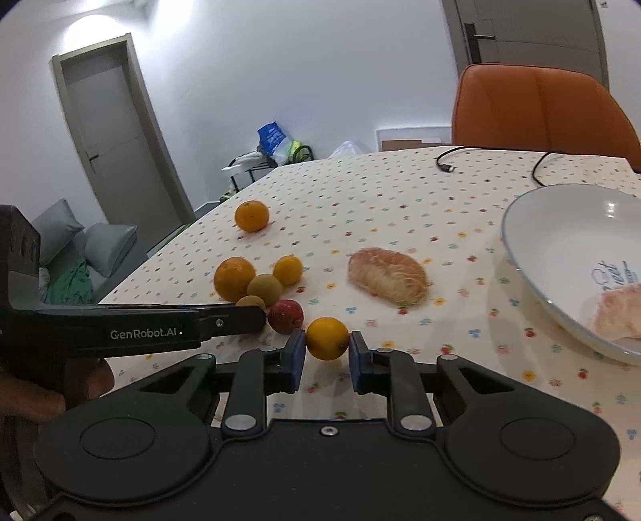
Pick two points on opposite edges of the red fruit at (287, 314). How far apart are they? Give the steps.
Real span ≈ 2.4 cm
Endpoints: (271, 325), (300, 306)
Span in the image = √((300 − 271)² + (325 − 306)²) = 35 px
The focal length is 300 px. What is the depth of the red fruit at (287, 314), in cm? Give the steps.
Distance from the camera = focal length × real span ÷ span in the image = 300 × 2.4 ÷ 35 = 20.6 cm
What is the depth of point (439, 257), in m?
0.232
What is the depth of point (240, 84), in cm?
178.8
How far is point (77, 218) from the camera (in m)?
1.677
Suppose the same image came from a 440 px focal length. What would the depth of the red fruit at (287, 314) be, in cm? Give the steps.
Distance from the camera = focal length × real span ÷ span in the image = 440 × 2.4 ÷ 35 = 30.2 cm
